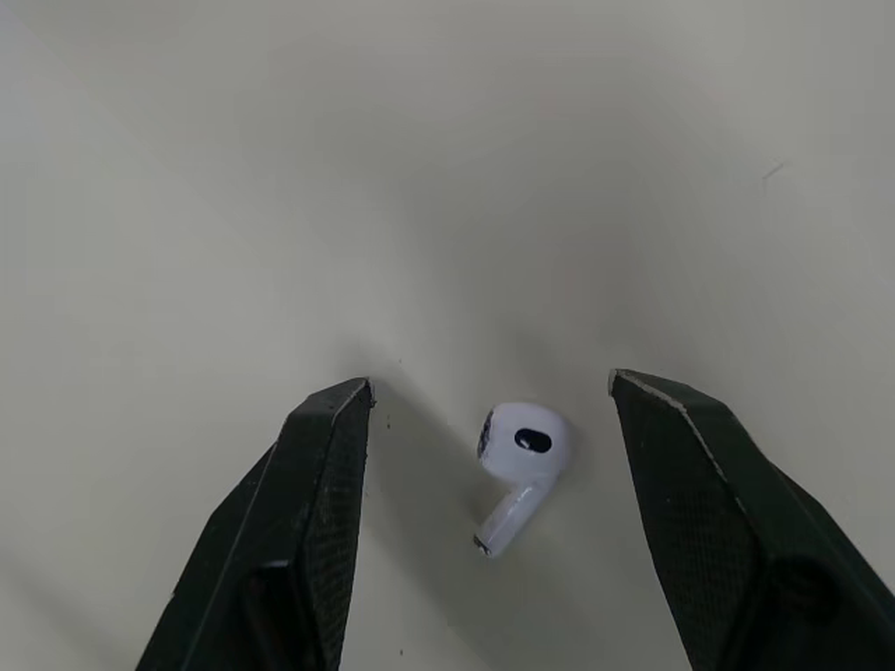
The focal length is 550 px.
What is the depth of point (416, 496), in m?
0.106
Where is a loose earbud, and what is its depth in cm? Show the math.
Position in the image: (518, 456)
Edges: (523, 528), (525, 403)
Size in pixels = sqrt((525 - 523)^2 + (528 - 403)^2) = 125 px
Real size ≈ 2.4 cm
Distance from the camera = focal length * real size / size in pixels = 550 * 2.4 / 125 = 10.6 cm
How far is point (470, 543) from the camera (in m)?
0.106
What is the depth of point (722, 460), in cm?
6.6
